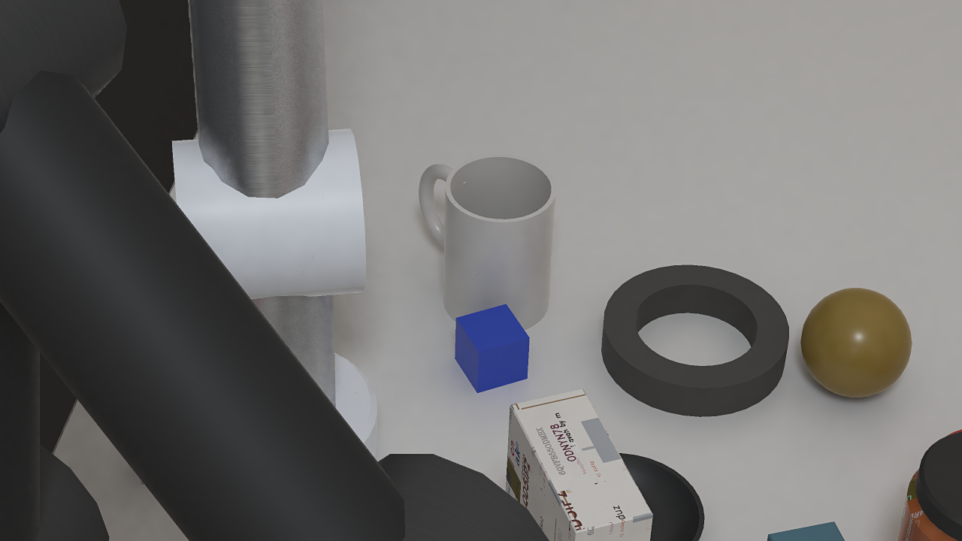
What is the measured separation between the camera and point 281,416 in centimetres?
71.2

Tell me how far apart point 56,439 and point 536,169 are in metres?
0.774

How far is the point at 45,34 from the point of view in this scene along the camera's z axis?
707 millimetres

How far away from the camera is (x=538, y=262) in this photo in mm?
1309

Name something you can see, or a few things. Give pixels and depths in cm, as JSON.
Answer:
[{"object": "ball", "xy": [856, 343], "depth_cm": 125.5}, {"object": "block", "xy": [491, 348], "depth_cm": 127.4}]

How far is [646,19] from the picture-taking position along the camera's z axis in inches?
63.58

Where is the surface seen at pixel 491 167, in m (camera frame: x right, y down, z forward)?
(0.006, -0.065, 1.330)

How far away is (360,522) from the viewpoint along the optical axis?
71.5 cm

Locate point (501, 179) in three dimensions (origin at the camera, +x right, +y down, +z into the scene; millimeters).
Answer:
(13, -58, 1337)

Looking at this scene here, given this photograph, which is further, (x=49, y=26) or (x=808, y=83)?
(x=808, y=83)

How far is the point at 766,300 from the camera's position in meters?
1.331

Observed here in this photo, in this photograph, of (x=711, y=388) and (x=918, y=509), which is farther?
(x=711, y=388)

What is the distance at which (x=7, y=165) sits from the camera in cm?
69.5

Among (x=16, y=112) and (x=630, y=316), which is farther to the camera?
(x=630, y=316)

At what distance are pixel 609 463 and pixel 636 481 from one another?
0.233 m

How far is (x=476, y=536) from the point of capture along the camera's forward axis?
0.730 m

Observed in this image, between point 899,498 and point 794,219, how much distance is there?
26.2 centimetres

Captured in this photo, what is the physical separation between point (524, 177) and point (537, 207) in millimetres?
21
